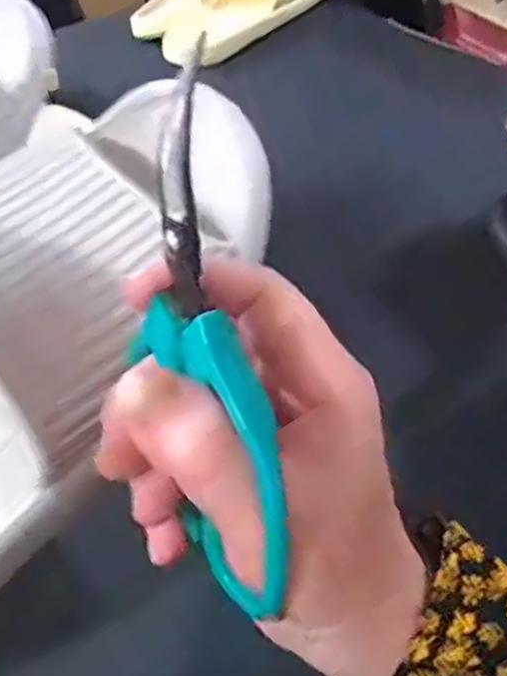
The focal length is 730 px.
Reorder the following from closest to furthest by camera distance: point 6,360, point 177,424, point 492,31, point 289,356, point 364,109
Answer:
point 177,424
point 289,356
point 6,360
point 492,31
point 364,109

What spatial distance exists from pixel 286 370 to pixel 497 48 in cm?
75.2

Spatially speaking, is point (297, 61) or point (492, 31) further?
point (297, 61)

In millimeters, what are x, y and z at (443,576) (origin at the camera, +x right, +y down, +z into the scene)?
(56, 70, 218)

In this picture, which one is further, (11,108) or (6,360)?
(11,108)

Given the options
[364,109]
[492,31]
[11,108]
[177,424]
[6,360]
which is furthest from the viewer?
[364,109]

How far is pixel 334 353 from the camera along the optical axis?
0.216 meters

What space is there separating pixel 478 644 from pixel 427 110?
734 millimetres

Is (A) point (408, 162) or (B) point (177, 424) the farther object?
(A) point (408, 162)

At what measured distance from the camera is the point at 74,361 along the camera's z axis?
10.33 inches

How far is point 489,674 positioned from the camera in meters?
0.211

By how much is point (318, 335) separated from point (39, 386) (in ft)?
0.348

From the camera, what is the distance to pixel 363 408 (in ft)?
0.698

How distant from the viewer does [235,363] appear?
0.613 feet

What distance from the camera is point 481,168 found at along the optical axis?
812 millimetres

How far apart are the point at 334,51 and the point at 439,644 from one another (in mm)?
830

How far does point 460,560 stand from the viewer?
22.1cm

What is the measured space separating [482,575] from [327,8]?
83.3 centimetres

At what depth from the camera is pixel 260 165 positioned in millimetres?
294

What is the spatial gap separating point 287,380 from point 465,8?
78.3 centimetres

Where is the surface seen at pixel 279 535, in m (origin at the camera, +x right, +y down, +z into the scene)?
(0.007, 0.049, 0.185)

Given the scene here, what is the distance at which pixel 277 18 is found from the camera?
2.799 ft

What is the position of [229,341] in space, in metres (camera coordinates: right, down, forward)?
(-0.006, 0.001, 0.188)
